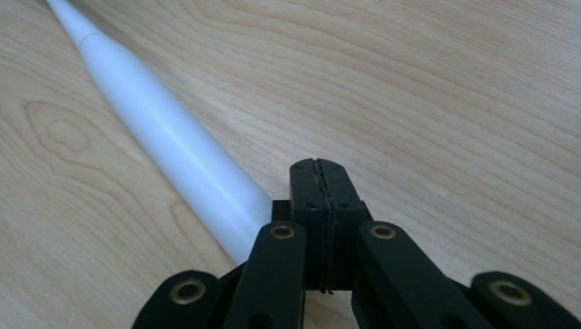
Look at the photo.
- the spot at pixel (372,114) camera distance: 0.143 meters.
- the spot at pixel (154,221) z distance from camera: 0.128 meters.
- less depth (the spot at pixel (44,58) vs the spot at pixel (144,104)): The spot at pixel (144,104).
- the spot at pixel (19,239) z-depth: 0.127 meters.
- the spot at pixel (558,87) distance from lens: 0.145 meters.
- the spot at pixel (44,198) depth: 0.134 meters.
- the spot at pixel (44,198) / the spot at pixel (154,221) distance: 0.054 meters.
